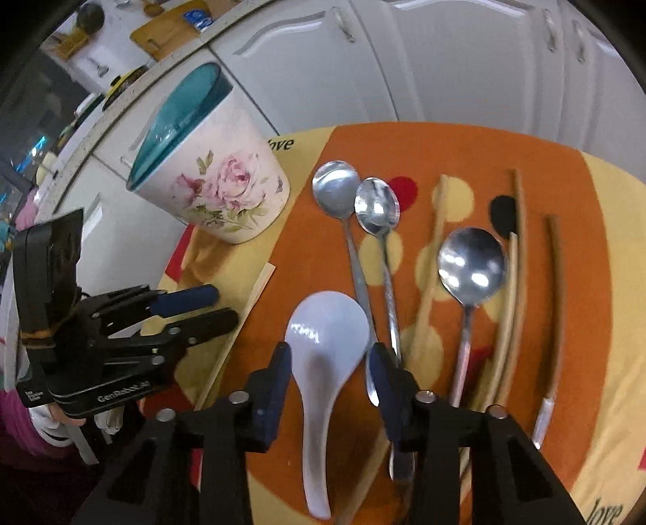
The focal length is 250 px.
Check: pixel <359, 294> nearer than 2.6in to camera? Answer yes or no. No.
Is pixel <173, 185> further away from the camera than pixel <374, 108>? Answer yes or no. No.
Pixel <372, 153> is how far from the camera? 7.8in.
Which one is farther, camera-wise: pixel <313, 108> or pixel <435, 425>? Pixel <313, 108>.
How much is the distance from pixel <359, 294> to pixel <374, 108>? 25.1in.
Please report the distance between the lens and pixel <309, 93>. 22.0in.
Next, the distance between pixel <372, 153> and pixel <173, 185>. 6.5in.
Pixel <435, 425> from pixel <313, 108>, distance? 31.8in.
